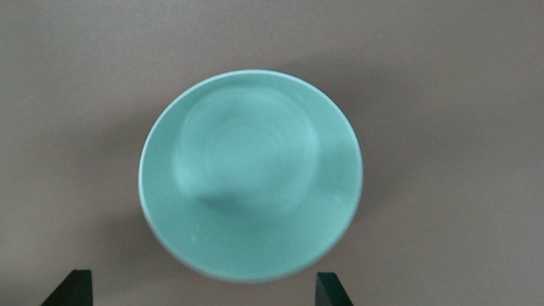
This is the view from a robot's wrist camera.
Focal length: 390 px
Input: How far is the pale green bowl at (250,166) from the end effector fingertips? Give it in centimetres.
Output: The fingertips are 9.1 cm from the pale green bowl.
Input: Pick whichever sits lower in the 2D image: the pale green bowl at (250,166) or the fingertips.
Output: The fingertips are lower in the 2D image.
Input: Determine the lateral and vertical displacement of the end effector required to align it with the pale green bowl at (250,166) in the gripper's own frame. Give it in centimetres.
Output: To center the pale green bowl at (250,166) on the tool axis, the gripper moves 2.3 cm to the right and 3.5 cm up.
